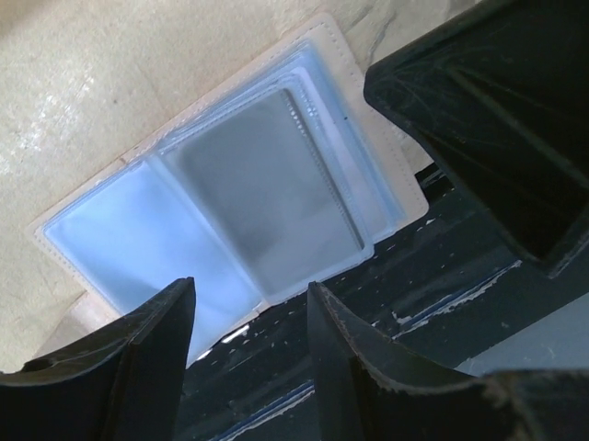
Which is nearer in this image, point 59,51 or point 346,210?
point 59,51

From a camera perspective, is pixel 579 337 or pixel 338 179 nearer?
pixel 338 179

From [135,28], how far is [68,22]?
0.93 inches

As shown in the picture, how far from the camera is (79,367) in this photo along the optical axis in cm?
6.7

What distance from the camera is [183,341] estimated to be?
0.406ft

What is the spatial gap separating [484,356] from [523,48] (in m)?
0.21

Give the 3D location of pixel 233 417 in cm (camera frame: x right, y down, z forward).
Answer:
(-3.9, 12.4, 24.3)

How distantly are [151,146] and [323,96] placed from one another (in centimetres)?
7.5

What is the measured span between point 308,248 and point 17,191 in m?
0.13

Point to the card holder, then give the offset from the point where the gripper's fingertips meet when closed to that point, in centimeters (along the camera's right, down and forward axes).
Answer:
(151, 230), offset (-4.7, -2.1, 2.6)

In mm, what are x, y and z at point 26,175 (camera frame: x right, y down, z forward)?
(-114, -19, 160)

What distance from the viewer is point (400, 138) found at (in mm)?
182

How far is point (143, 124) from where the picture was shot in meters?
0.16

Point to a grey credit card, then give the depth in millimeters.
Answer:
[271,188], 181 millimeters

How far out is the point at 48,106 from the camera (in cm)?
14.9

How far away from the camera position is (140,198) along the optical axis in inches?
6.58

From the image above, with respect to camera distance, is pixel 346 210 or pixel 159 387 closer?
pixel 159 387

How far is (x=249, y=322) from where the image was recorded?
21.3 centimetres

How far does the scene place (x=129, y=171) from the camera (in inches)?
6.46
